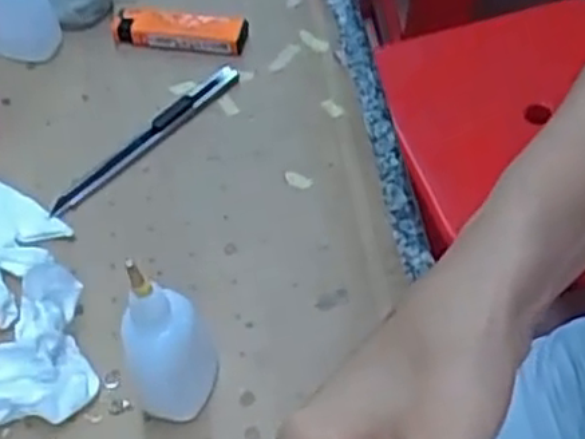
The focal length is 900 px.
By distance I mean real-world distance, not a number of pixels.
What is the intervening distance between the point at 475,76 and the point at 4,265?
683mm

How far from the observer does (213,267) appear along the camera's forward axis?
45.0cm

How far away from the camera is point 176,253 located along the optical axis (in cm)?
45.5

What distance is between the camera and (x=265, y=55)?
21.00 inches

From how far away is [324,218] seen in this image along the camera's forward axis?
469 mm

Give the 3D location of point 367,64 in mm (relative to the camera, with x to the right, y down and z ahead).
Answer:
(46, -94, 546)

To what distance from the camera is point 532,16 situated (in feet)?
3.218

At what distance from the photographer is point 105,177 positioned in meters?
0.484

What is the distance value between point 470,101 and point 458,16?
1.182ft

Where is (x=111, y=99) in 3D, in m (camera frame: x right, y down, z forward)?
(-0.108, -0.072, 0.535)

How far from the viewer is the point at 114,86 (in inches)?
21.23

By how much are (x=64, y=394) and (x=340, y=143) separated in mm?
201

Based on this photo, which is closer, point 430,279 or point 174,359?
point 430,279

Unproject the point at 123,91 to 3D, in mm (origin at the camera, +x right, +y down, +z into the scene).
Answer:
(-101, -77, 537)

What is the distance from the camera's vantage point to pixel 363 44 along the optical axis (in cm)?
56.2

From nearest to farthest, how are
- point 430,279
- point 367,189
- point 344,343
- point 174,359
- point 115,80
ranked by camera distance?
point 430,279
point 174,359
point 344,343
point 367,189
point 115,80

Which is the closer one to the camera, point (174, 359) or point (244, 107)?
point (174, 359)

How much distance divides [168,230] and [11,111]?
0.472 feet

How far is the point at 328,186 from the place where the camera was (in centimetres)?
48.1

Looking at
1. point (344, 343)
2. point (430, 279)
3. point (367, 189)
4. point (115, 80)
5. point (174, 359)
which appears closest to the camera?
point (430, 279)

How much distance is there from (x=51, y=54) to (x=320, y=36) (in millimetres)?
166

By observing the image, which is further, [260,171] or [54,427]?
[260,171]

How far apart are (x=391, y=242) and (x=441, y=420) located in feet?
0.664
